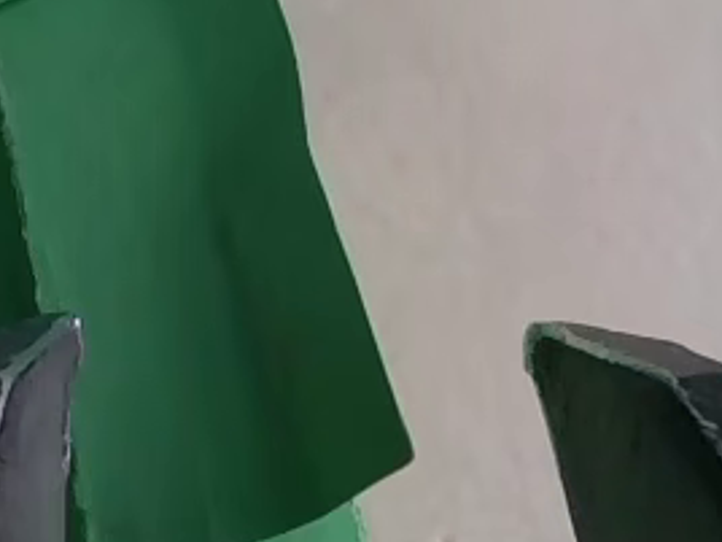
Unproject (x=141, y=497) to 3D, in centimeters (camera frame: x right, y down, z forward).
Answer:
(-2.6, 2.7, 12.6)

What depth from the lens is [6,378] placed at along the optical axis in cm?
7.7

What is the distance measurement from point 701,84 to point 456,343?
0.06 metres

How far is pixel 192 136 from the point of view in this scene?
0.15m

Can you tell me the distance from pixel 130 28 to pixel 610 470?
96 millimetres

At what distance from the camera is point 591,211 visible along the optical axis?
14.7cm

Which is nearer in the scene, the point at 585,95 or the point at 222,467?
the point at 222,467

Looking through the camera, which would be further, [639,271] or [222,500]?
[639,271]

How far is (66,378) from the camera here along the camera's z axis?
0.331ft

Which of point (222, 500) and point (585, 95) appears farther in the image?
point (585, 95)

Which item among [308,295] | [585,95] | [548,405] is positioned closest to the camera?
[548,405]

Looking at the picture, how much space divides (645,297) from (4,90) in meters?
0.09

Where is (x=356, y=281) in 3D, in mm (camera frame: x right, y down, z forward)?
(-1, 1, 134)

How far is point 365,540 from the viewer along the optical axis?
0.406 feet

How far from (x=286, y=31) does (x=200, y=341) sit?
47 millimetres

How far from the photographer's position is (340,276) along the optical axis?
0.14 m

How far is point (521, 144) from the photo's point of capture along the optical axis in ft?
0.49

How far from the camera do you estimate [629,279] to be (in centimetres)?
14.4

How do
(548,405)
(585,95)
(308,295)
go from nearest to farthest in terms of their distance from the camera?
(548,405)
(308,295)
(585,95)

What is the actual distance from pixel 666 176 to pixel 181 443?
76mm

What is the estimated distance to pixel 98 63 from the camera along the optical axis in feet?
0.49

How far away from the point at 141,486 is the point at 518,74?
7.9cm

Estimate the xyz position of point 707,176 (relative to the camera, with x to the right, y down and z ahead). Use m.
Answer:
(0.048, -0.013, 0.152)
